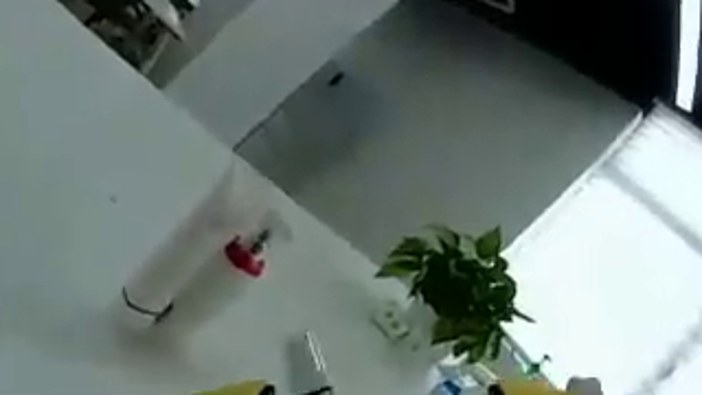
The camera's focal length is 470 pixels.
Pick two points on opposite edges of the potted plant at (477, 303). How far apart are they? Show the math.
Physical size ≈ 36.3 cm
Edge pixels: (424, 233), (507, 341)
Size in pixels = √((507 − 424)² + (341 − 233)²) = 136 px
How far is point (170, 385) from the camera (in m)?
0.35
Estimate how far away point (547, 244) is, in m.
2.55
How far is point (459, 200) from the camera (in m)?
2.88
